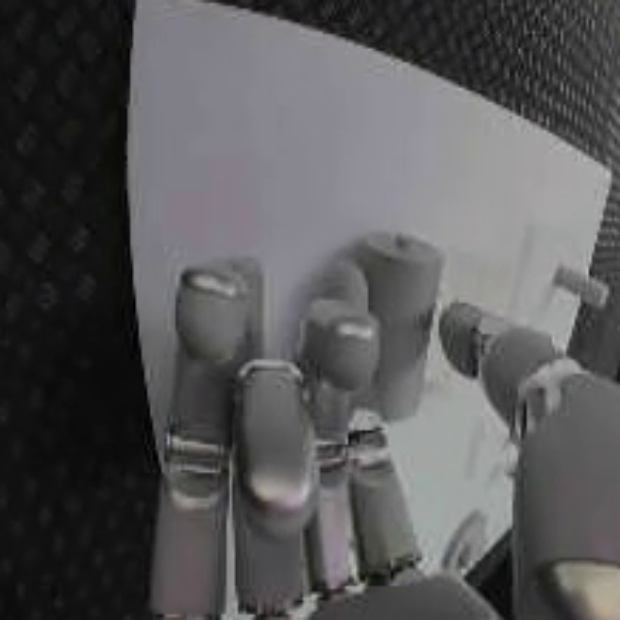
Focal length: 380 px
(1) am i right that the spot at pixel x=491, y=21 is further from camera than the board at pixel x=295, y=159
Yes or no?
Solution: yes
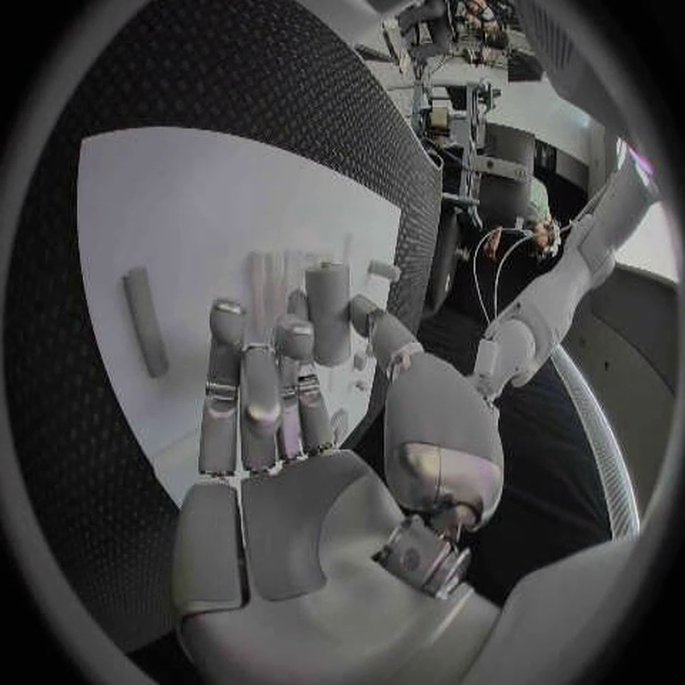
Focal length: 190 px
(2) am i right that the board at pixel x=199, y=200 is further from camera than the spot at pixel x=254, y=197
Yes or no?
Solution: no
